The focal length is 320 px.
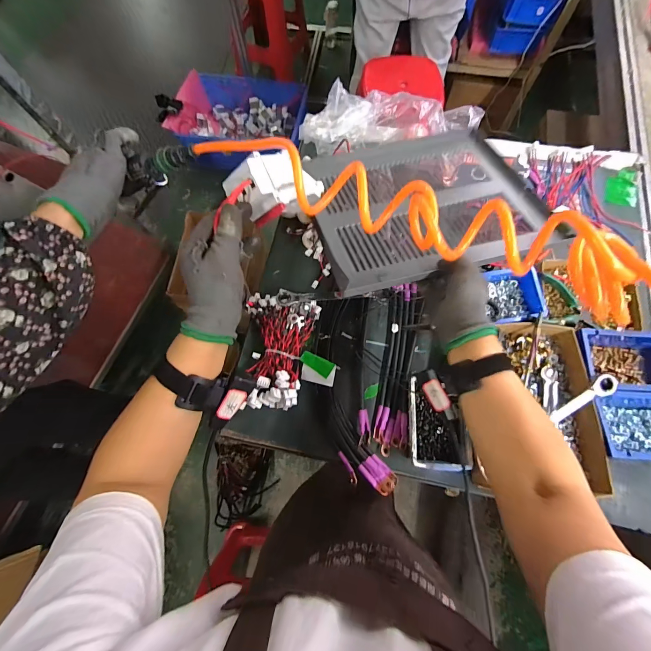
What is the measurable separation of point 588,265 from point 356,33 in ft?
4.407

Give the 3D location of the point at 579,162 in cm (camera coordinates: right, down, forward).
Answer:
(56.0, -35.9, 70.8)

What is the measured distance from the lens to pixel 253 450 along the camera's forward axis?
3.991ft

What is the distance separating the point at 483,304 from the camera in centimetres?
38.5

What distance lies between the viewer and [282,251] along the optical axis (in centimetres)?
69.4

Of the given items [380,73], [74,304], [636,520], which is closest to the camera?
[74,304]

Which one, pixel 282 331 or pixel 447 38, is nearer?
pixel 282 331

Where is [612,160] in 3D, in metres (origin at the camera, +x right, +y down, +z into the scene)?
(0.626, -0.359, 0.701)

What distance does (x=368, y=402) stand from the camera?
570 millimetres

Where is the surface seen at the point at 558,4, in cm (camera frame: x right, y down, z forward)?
(81.7, -112.9, 112.9)

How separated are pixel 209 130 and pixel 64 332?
1614 mm

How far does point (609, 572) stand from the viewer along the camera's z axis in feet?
0.674

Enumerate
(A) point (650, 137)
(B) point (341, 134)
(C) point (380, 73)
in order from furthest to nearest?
(C) point (380, 73) > (A) point (650, 137) > (B) point (341, 134)

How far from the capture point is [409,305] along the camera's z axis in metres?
0.624

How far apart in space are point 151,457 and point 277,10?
207.9 cm

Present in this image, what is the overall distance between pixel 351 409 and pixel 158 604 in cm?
36.9

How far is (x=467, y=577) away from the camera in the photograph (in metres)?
1.062

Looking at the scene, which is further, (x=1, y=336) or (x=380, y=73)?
(x=380, y=73)

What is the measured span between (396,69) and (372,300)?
3.132 feet

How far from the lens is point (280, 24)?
5.246 feet

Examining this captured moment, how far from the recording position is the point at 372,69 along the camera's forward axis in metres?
1.098

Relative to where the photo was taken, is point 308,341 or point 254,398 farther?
point 308,341

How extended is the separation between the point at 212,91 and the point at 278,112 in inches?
15.14
